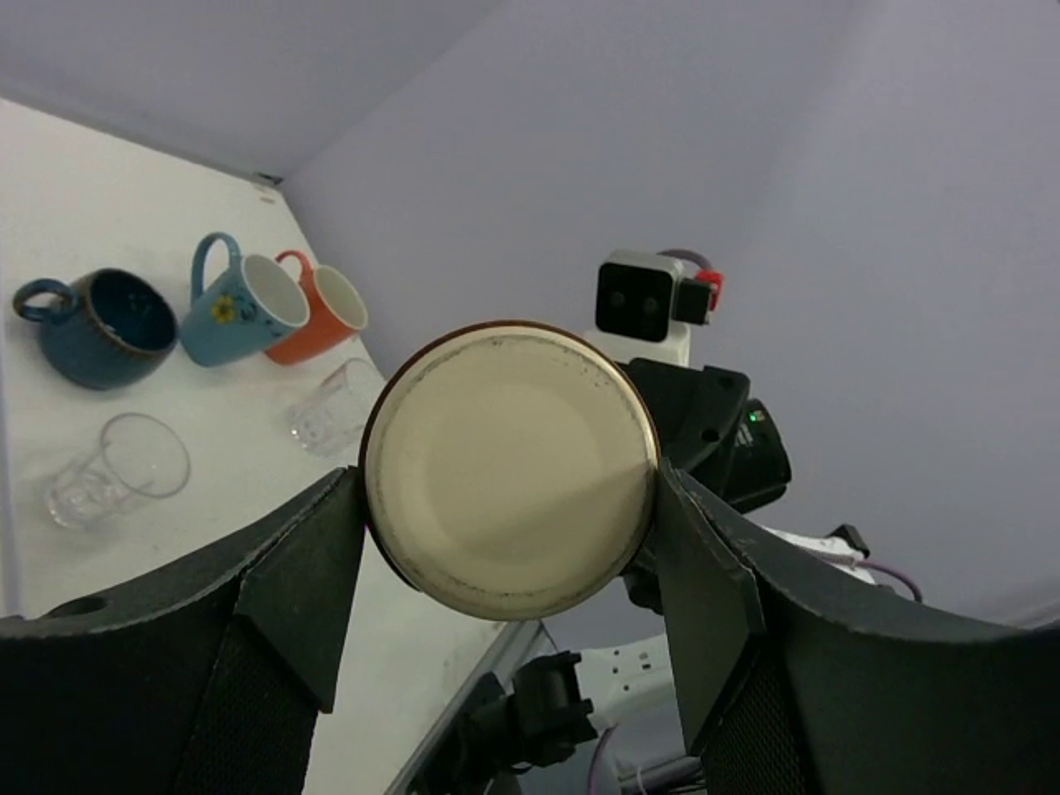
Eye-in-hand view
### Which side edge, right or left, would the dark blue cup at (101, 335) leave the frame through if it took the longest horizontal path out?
Right

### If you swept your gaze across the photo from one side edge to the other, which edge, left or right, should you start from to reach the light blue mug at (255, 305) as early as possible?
Left

